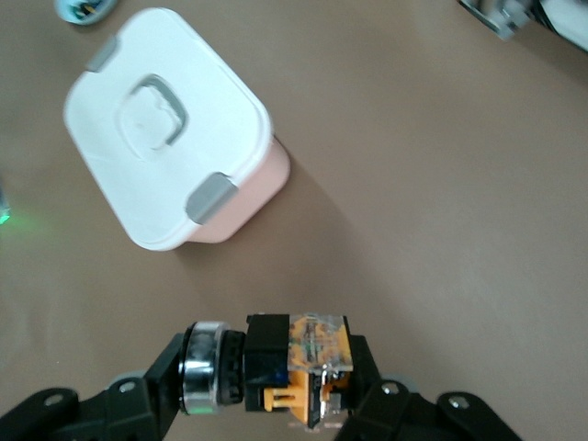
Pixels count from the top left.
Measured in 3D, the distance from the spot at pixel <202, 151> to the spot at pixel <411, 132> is 11.4 in.
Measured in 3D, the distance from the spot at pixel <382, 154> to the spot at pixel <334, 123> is 3.6 in.
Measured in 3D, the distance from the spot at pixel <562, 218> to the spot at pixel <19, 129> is 42.4 in.
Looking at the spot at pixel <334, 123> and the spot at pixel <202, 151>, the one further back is the spot at pixel <334, 123>.
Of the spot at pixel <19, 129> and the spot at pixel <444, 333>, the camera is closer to the spot at pixel <444, 333>.
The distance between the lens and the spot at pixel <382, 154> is 20.3 in.
